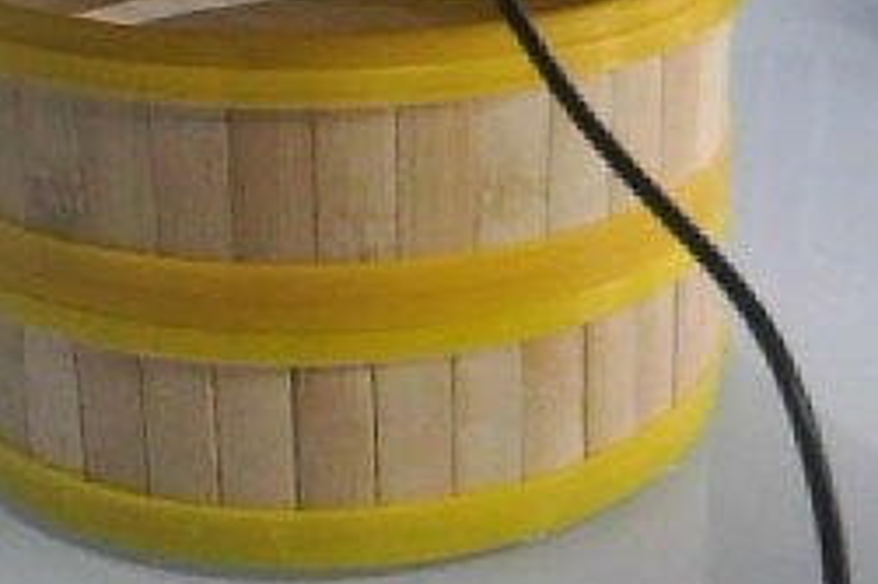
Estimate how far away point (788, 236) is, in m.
0.583
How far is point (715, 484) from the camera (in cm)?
44.2
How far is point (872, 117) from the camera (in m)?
0.689
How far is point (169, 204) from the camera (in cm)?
37.2
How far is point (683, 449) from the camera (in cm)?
45.3
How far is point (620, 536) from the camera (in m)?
0.421
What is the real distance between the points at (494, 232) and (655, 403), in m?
0.076
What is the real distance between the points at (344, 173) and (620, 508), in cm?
11.9
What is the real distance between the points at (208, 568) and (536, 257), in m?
0.107
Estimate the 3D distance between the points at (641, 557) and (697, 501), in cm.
2.8
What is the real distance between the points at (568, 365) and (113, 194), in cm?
11.2
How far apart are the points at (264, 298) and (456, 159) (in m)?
0.052
